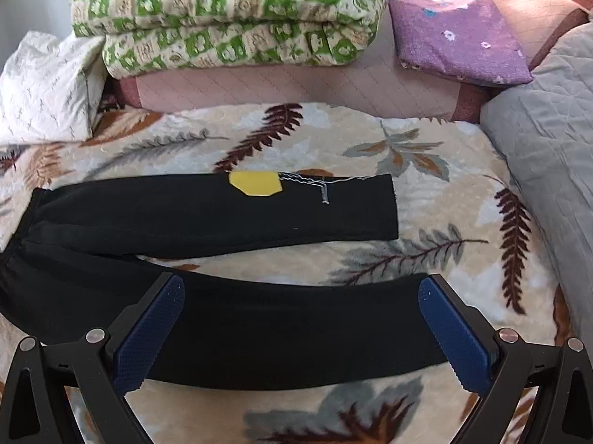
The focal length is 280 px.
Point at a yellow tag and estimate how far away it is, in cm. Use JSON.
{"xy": [252, 183], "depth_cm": 35.4}
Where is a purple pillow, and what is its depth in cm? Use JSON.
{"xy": [452, 31], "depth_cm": 39.0}
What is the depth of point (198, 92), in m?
0.482
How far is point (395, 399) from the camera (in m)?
0.188
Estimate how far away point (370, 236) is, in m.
0.302
